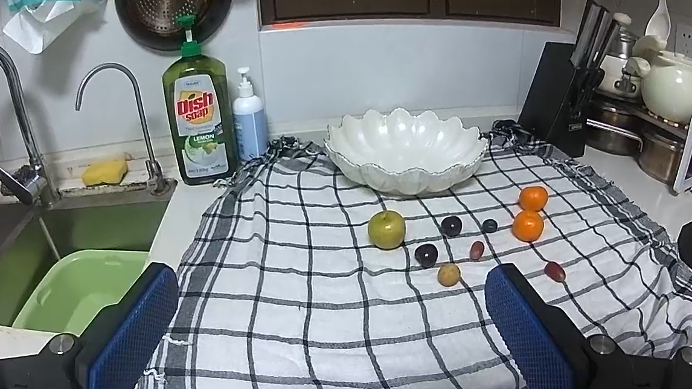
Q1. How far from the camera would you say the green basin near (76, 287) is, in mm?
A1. About 606 mm

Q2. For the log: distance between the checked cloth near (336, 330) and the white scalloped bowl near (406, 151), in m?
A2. About 0.433 m

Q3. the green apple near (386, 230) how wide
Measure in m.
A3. About 0.047 m

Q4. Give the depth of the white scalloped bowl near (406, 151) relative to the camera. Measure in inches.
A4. About 27.9 in

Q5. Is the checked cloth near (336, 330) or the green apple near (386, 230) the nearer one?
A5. The checked cloth

